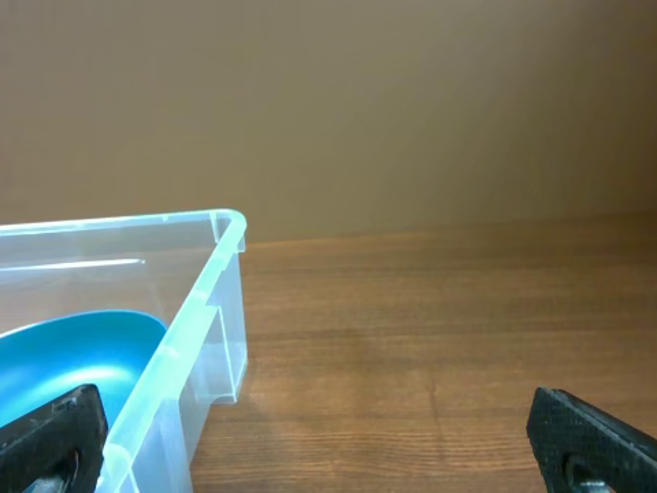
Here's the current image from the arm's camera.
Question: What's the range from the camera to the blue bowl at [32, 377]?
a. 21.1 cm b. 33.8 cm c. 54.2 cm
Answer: b

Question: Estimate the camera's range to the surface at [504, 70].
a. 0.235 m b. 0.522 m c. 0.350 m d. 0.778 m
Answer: b

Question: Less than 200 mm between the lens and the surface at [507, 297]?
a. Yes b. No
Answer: b

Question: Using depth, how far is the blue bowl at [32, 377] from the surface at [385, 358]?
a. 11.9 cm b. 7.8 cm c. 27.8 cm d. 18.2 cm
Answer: c

